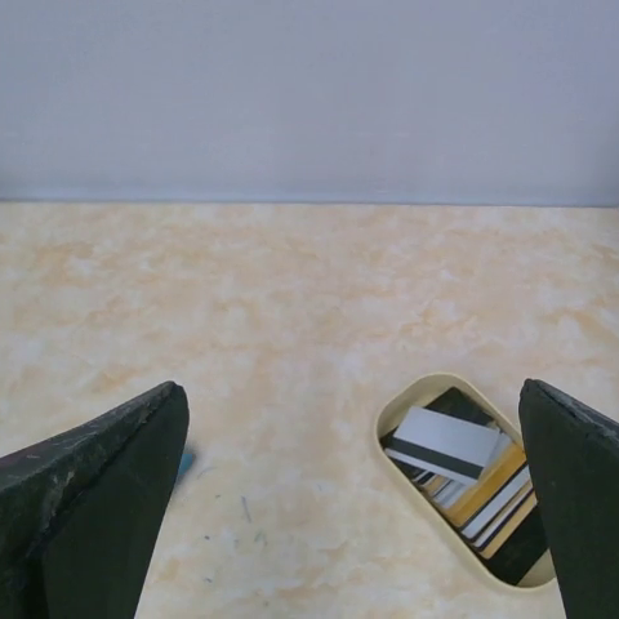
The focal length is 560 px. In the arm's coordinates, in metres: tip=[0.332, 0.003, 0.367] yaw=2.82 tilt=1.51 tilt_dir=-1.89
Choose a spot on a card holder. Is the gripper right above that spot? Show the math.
Card holder: at (490, 564)
Going straight down, the gripper lands at: (394, 609)
Offset right in the image: about 0.076 m
Offset up in the image: about 0.026 m
Image right, in the arm's axes = (cos(yaw), sin(yaw)) = (cos(2.82), sin(2.82)) = (-0.949, 0.316)
Image up, in the arm's axes = (-sin(yaw), cos(yaw)) = (-0.316, -0.949)
Move = offset right * image right + offset up * image up = 0.076 * (-0.949, 0.316) + 0.026 * (-0.316, -0.949) = (-0.080, -0.001) m
Goal = tip + move = (0.332, 0.003) + (-0.080, -0.001) = (0.252, 0.002) m
Distance to move = sqrt((-0.080)^2 + (-0.001)^2) = 0.080 m
Lined up (within 0.02 m)? 0.080 >= 0.02, so no
